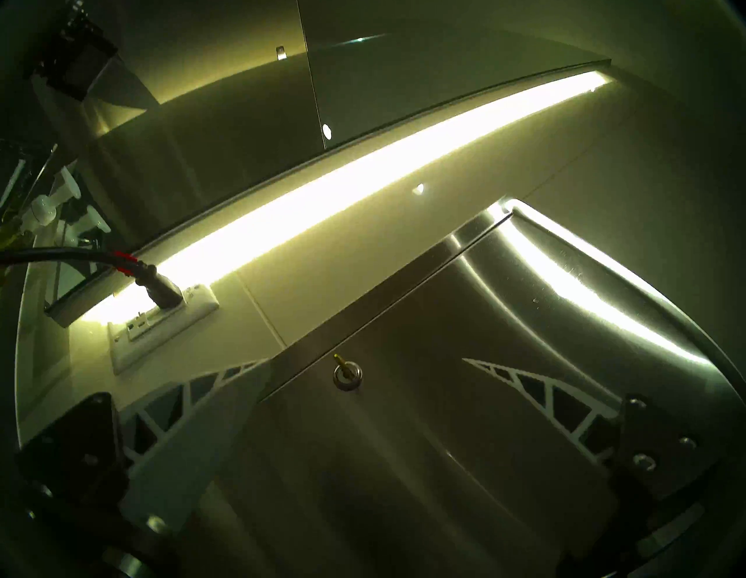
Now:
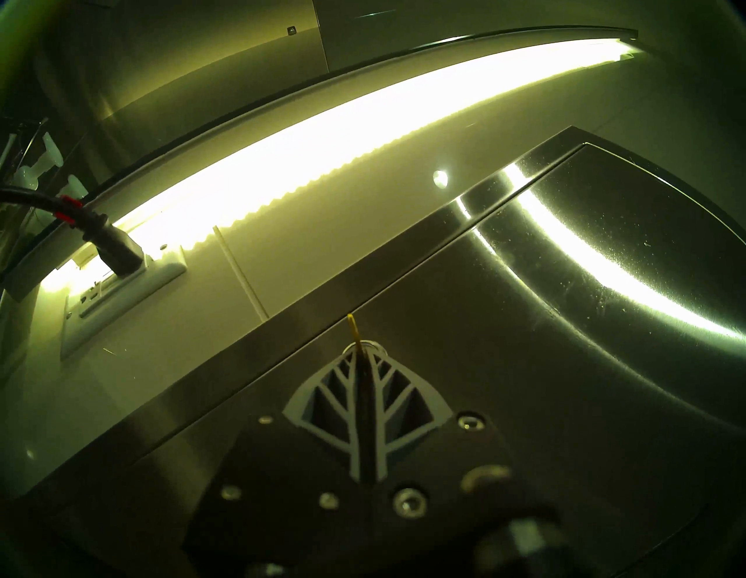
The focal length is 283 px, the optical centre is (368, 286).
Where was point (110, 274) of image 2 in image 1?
[154, 307]
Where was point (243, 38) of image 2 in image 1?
[237, 59]
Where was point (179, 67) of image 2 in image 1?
[175, 85]
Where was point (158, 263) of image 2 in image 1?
[194, 300]
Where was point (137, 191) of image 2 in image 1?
[174, 244]
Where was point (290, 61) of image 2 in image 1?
[281, 84]
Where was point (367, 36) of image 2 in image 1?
[353, 64]
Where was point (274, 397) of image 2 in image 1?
[292, 397]
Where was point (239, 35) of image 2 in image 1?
[233, 56]
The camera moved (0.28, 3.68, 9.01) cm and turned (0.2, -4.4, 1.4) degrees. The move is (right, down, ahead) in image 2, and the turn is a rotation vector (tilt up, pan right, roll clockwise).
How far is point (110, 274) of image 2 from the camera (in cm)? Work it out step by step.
In image 1: (154, 307)
Lens distortion: too large to triangulate
Depth by eye ≈ 19.0 cm
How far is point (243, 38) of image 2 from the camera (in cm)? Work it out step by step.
In image 1: (237, 59)
Lens distortion: too large to triangulate
Depth by eye ≈ 68.4 cm
